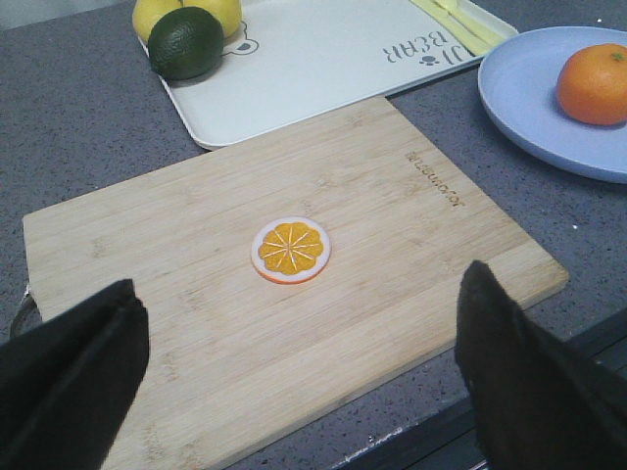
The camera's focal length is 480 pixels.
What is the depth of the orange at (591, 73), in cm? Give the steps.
True span ≈ 6.6 cm
Opposite edges: (591, 46), (591, 123)
Span in the image = 123 - 46 = 77 px
Distance = focal length · true span / span in the image = 480 · 6.6 / 77 = 41.1 cm
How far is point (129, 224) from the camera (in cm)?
36.9
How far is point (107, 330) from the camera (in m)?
0.09
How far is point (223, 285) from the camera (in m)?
0.33
